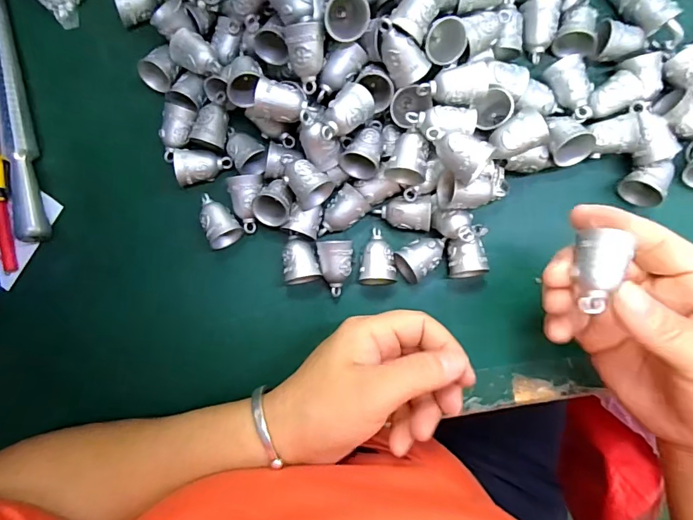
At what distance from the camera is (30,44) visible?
11.66 inches

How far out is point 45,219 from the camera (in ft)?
0.94

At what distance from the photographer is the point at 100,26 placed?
0.30m

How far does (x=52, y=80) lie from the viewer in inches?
11.75

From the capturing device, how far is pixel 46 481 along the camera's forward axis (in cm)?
22.1

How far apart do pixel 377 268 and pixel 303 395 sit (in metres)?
0.10

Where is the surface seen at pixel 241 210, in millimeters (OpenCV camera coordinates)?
(-70, -33, 285)

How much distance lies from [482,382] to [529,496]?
17.3 centimetres

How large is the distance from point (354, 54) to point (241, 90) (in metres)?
0.07

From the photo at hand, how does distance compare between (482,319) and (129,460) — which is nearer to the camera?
(129,460)

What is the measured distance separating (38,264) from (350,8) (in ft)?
0.90

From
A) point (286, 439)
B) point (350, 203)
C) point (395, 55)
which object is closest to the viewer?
point (286, 439)

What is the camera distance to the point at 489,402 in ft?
0.98

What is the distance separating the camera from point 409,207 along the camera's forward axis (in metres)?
0.28

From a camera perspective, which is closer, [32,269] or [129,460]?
[129,460]

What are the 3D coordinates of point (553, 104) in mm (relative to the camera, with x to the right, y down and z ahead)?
(133, -102, 301)

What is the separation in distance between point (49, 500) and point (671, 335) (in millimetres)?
317

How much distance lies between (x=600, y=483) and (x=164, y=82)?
55.6 centimetres

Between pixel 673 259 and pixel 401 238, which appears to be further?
pixel 401 238

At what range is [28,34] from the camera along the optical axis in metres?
0.30

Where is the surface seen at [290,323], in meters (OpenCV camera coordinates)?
(-0.039, 0.043, 0.294)

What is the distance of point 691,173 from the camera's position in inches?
11.86

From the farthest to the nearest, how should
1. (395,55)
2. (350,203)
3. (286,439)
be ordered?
(350,203) > (395,55) > (286,439)
